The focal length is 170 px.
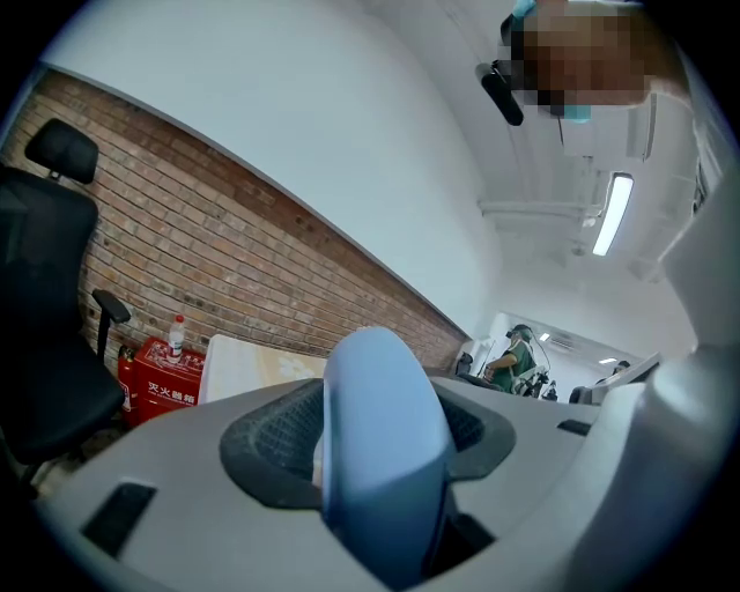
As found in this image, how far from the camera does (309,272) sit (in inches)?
39.39

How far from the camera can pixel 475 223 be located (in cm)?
194.6

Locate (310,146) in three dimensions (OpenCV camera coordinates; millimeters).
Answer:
(-292, -727, 674)

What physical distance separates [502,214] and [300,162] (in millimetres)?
2421

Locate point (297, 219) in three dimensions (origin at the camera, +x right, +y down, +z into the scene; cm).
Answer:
(-40.1, -42.0, 87.9)

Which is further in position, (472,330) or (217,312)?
(472,330)

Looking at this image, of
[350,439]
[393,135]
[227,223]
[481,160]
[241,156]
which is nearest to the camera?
[350,439]

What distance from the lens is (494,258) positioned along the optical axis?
106.84 inches

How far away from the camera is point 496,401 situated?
0.214 feet

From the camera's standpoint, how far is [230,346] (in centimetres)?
63.9

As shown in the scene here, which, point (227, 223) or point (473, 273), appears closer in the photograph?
point (227, 223)

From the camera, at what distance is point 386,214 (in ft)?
3.544

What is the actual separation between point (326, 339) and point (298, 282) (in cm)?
45.7

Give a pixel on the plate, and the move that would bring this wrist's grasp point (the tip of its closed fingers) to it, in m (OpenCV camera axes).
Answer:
(383,445), offset (-0.002, 0.016, -0.044)

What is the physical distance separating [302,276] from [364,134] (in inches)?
36.48

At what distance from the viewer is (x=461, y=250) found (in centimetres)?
185.2

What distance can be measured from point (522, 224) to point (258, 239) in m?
3.325

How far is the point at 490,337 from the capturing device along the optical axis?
3.632 metres
